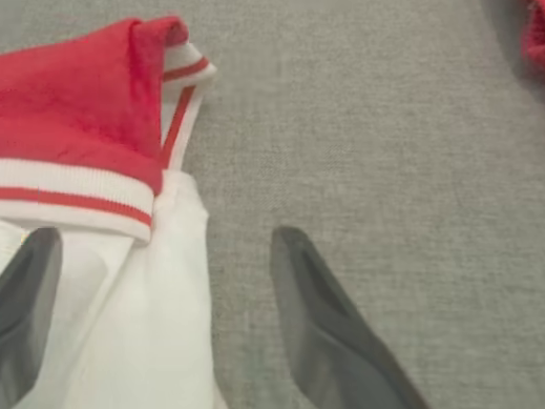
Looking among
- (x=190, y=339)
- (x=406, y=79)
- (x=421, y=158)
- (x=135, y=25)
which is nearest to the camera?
(x=190, y=339)

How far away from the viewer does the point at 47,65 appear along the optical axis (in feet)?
0.443

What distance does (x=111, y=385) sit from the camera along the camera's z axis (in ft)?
0.345

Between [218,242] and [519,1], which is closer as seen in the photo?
[218,242]

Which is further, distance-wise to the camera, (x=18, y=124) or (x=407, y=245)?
(x=407, y=245)

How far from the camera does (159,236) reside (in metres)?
0.130

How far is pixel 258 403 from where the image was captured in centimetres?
12.4

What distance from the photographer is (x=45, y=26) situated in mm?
209

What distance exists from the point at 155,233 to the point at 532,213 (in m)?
0.111

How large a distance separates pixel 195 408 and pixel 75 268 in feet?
0.134

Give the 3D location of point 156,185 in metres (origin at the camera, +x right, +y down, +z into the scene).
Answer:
(-0.032, -0.005, 0.139)

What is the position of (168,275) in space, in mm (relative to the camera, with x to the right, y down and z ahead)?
(-25, 17, 124)

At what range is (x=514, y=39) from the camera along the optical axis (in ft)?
0.754

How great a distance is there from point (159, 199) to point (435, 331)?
77 millimetres

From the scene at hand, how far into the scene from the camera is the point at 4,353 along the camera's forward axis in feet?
0.231

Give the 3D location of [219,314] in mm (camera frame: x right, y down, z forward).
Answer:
(-14, 28, 135)

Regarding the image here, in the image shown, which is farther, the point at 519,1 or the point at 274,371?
the point at 519,1

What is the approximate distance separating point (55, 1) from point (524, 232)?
206 mm

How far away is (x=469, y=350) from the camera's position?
0.140 metres

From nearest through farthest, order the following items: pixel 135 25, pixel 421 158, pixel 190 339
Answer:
pixel 190 339 < pixel 135 25 < pixel 421 158

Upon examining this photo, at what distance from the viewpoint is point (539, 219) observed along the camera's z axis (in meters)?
0.169

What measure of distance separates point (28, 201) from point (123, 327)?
1.56 inches

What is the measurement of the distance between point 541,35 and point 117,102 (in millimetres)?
158
